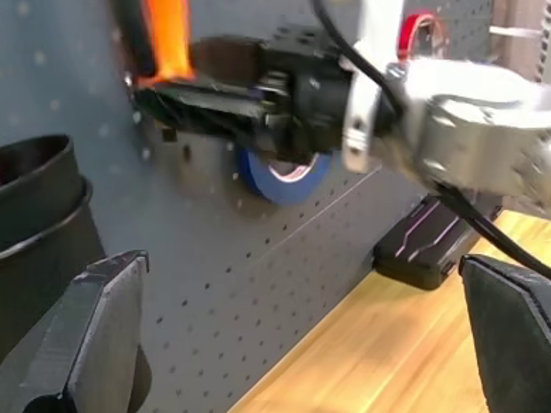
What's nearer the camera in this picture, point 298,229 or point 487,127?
Point 487,127
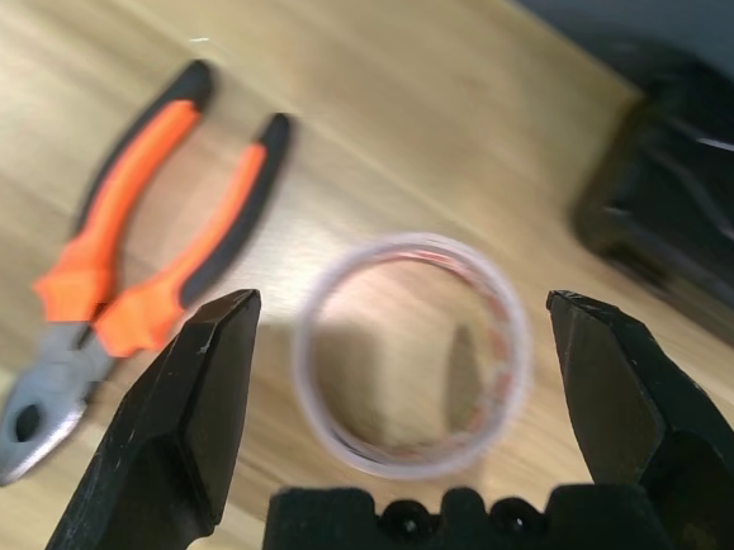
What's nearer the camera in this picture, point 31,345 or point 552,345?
Point 31,345
